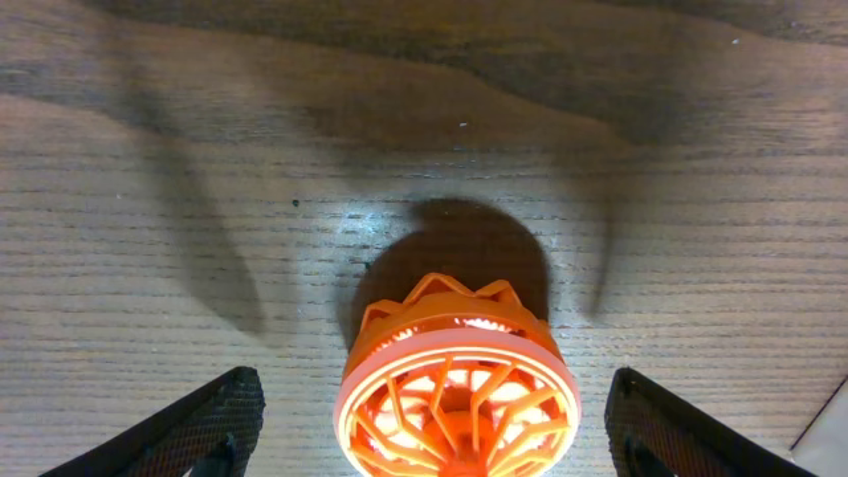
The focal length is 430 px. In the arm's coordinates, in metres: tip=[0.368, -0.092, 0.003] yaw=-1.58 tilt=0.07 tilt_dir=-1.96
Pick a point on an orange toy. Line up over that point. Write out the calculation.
Orange toy: pixel (457, 404)
Spot straight below the gripper: (422, 391)
Gap right in the image ≈ 0.006 m
Gap up in the image ≈ 0.010 m (as if seen from straight overhead; perspective puts the point's pixel below the landing spot)
Image right, in the arm's axes = (cos(yaw), sin(yaw)) = (cos(-1.58), sin(-1.58)) = (-0.009, -1.000)
Image up, in the arm's axes = (-sin(yaw), cos(yaw)) = (1.000, -0.009)
Move = gap right × image right + gap up × image up = 0.006 × (-0.009, -1.000) + 0.010 × (1.000, -0.009) = (0.010, -0.006) m
New position = tip + move = (0.368, -0.092) + (0.010, -0.006) = (0.378, -0.098) m
Distance to move = √(0.010² + (-0.006)²) = 0.012 m
Lined up before the move (within 0.02 m)? 0.012 < 0.02, so yes
